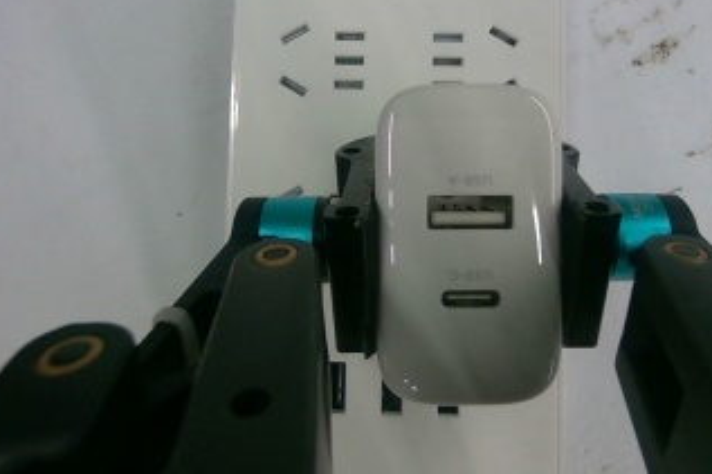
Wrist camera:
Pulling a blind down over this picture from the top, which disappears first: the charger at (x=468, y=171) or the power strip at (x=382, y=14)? The power strip
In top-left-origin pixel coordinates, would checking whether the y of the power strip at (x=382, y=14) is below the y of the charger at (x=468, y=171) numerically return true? Yes
